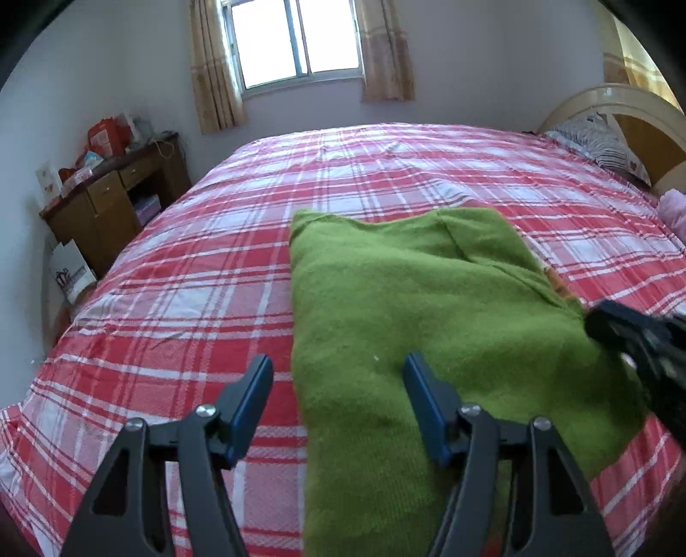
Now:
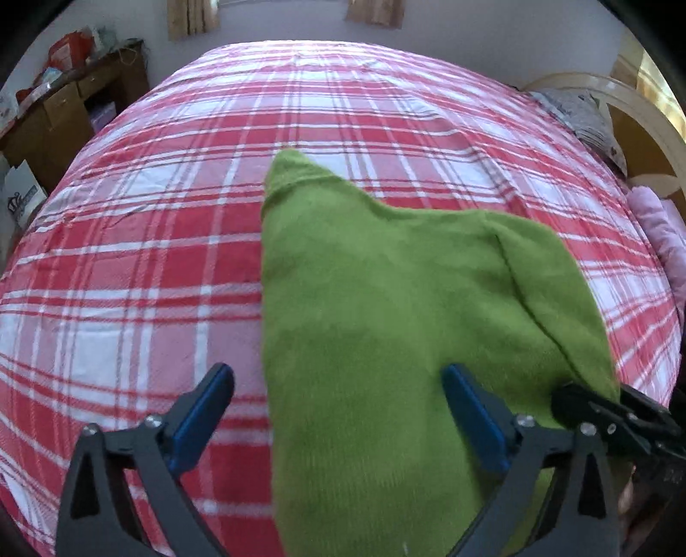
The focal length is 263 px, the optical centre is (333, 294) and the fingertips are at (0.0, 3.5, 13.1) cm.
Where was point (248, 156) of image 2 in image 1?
[279, 279]
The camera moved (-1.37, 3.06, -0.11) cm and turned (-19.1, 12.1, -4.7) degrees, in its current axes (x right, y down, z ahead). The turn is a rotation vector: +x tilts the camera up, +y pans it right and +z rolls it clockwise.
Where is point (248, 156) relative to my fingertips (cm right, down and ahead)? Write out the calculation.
In image 1: (279, 279)
Lens distortion: too large to triangulate
Depth by eye ≈ 19.7 cm
Right of the camera ≈ -7.4 cm
Down from the camera ≈ -12.0 cm
From the fingertips = (right, down, depth) - fingertips = (-7.4, -12.0, 19.7) - (0.0, 3.5, 13.1) = (-7.4, -15.5, 6.6) cm
Would the fingertips close on that exact spot? no
